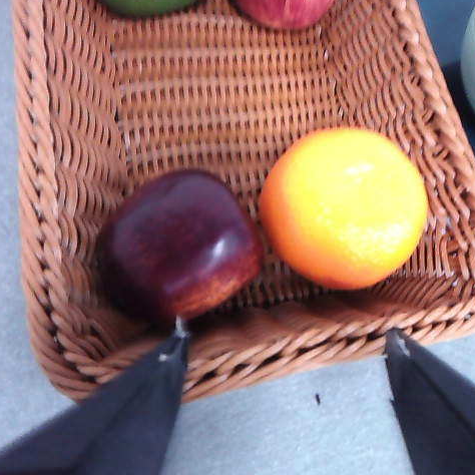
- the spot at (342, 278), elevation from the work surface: 5 centimetres
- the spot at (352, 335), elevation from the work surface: 6 centimetres
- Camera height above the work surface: 24 centimetres
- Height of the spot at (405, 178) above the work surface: 7 centimetres
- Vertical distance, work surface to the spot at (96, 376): 7 centimetres
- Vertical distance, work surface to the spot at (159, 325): 4 centimetres
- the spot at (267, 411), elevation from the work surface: 0 centimetres
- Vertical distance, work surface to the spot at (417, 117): 5 centimetres
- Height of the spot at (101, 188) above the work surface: 3 centimetres
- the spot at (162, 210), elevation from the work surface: 7 centimetres
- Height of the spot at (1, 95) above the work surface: 0 centimetres
